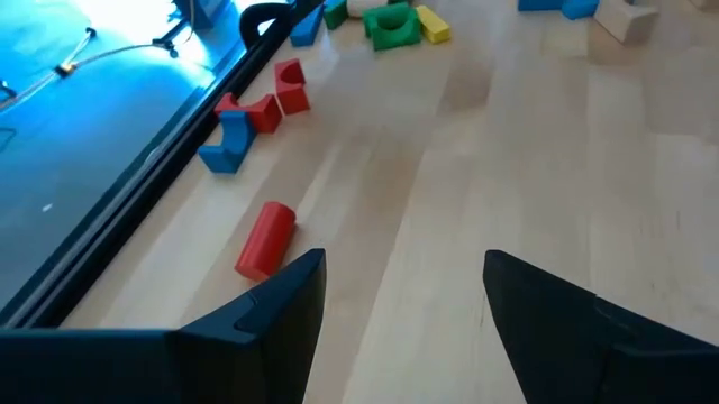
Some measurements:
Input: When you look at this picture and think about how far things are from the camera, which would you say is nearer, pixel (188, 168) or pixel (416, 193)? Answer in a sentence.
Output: Pixel (416, 193) is nearer the lens.
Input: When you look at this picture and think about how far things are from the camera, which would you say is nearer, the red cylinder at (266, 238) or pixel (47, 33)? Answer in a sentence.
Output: The red cylinder at (266, 238) is nearer the lens.
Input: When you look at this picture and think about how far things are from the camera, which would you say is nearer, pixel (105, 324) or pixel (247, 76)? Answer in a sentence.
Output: Pixel (105, 324) is nearer the lens.
